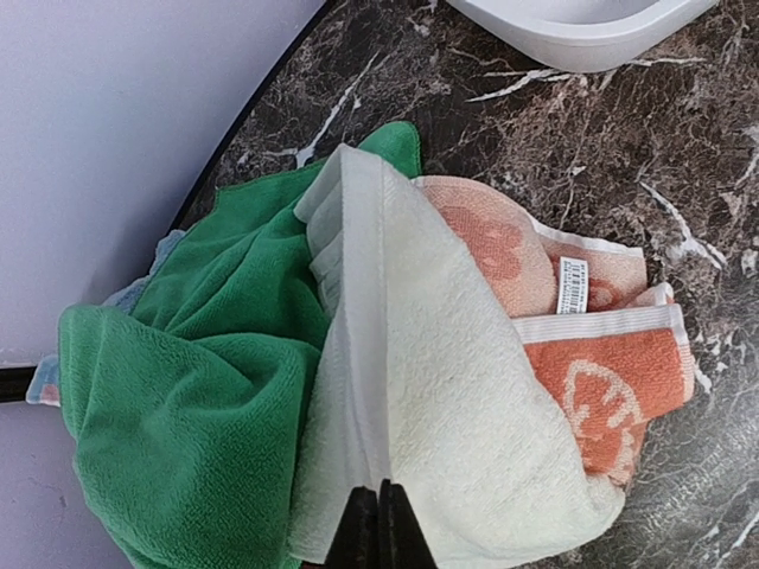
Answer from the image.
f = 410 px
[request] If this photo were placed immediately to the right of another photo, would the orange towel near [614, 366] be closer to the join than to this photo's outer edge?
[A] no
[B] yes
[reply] [A] no
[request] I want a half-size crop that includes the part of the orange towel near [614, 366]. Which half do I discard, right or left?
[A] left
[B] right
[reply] [A] left
